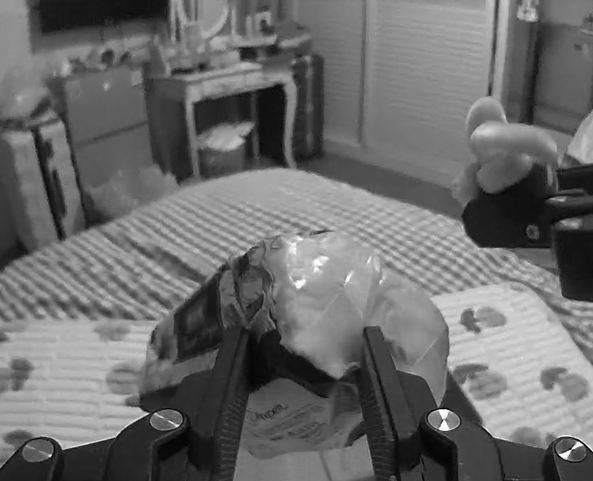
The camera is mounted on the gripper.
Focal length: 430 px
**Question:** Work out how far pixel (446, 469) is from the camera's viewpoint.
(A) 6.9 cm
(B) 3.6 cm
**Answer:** A

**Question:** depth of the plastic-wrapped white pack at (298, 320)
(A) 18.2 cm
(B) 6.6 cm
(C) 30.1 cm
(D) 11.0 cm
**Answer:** D

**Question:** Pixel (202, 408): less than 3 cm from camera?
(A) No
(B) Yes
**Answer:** A

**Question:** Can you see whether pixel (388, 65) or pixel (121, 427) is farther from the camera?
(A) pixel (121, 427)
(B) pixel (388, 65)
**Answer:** B

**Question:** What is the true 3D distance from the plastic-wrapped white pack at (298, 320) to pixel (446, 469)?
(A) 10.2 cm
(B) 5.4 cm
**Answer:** B

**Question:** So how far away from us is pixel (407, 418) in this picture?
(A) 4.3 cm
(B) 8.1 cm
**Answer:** B

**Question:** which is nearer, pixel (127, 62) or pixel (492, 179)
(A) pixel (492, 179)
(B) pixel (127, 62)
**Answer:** A

